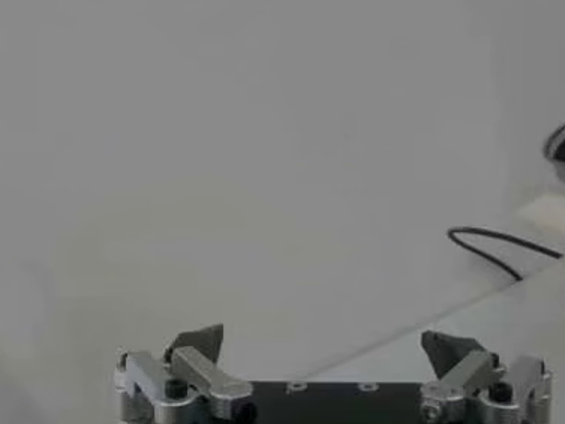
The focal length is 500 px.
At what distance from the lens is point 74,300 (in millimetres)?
604

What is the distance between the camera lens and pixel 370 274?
2.146ft

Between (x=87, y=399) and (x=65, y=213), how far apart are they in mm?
238

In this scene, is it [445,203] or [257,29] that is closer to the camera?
[257,29]

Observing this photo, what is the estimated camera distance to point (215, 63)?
58.6cm

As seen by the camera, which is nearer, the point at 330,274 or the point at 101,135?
the point at 101,135

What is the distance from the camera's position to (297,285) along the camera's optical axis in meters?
0.64

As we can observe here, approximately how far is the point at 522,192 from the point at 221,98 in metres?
0.41

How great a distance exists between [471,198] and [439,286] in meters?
0.13

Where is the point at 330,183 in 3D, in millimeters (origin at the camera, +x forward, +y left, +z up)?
(625, -61, 36)

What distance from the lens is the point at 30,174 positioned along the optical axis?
22.68 inches

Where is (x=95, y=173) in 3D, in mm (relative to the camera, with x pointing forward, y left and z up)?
(586, 220, 45)

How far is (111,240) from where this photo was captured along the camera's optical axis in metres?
0.60

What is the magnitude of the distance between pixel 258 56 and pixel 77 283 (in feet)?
1.15

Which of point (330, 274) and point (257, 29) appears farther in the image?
point (330, 274)

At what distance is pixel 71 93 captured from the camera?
571 millimetres

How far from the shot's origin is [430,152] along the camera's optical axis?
0.63 m

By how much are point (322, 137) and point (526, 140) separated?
27.1 cm

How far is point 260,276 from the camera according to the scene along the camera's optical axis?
0.63 meters

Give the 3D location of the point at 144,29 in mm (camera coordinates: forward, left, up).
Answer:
(571, 157, 208)

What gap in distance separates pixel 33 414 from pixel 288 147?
461 mm
